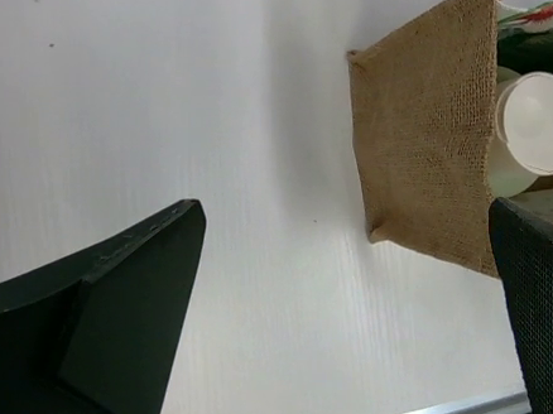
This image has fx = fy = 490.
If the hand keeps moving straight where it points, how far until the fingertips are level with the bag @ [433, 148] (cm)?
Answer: 8.0 centimetres.
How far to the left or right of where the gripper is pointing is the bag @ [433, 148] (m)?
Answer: Right by 0.046 metres.
